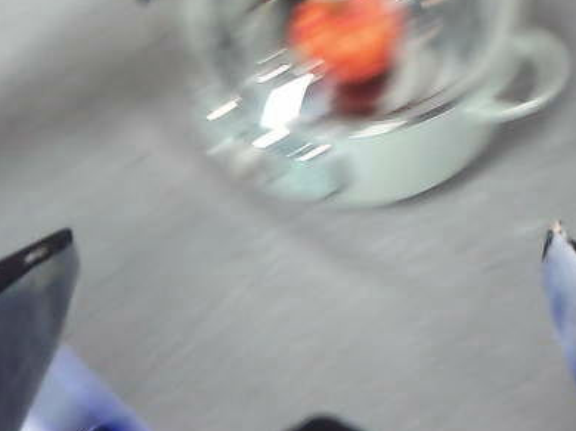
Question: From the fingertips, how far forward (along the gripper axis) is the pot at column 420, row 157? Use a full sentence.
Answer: To be level with the pot at column 420, row 157, the gripper must still advance 0.297 m.

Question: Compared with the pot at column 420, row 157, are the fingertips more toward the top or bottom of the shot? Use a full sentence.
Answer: The fingertips are nearer the bottom of the shot than the pot at column 420, row 157.

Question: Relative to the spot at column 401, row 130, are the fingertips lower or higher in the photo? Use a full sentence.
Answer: The fingertips are lower in the photo.

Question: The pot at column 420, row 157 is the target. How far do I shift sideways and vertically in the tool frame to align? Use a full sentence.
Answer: Move the gripper 0.074 m to the right and 0.116 m down.

